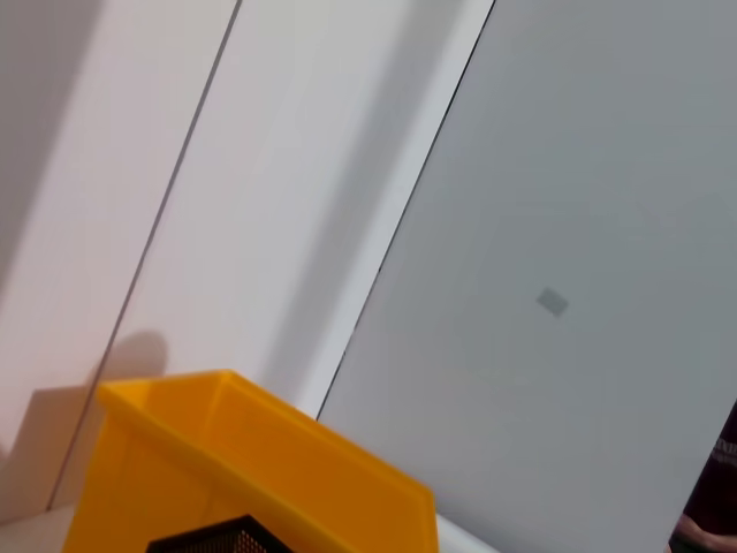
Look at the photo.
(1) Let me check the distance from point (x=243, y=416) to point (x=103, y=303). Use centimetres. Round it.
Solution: 13
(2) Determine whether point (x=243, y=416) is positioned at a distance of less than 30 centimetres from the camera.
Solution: No.
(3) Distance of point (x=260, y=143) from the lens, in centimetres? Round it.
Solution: 55
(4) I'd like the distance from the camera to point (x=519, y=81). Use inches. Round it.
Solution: 32
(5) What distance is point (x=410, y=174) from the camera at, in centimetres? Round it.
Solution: 82
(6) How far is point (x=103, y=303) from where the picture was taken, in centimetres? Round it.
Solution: 47
